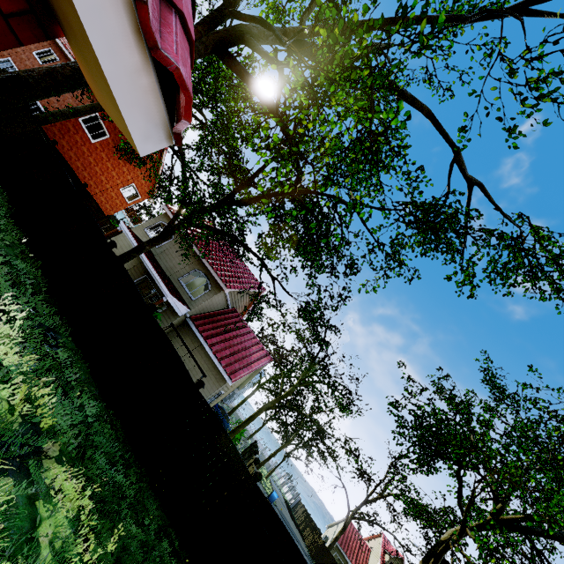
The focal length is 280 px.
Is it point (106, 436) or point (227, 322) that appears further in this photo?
point (227, 322)

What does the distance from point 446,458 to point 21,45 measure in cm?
1546

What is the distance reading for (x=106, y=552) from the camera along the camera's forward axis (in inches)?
193

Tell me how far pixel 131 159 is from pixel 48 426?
25.8 meters

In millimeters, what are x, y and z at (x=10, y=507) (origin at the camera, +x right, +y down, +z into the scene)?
(-3675, 3044, 3812)

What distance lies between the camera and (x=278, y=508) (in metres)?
34.7

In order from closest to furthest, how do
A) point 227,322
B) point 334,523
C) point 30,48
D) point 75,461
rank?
point 75,461 < point 227,322 < point 30,48 < point 334,523

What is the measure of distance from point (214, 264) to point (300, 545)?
115ft

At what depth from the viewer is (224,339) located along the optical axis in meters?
19.5

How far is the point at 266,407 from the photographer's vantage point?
71.3 ft

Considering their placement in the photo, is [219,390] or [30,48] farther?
[30,48]

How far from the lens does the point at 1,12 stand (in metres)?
1.29

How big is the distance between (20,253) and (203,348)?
11181 millimetres

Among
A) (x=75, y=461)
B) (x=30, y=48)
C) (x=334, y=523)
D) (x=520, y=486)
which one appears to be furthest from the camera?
(x=334, y=523)

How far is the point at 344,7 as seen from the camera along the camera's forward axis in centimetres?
664

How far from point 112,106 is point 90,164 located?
2807cm

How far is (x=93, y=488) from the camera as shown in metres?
5.30

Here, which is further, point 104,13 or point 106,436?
point 106,436

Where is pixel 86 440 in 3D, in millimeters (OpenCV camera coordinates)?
(-4405, 3569, 6363)

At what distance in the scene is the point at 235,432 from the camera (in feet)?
68.6

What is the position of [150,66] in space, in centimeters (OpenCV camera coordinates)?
(-59, -97, 126)

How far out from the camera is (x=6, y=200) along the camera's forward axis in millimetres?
10805

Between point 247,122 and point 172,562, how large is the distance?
28.2 m
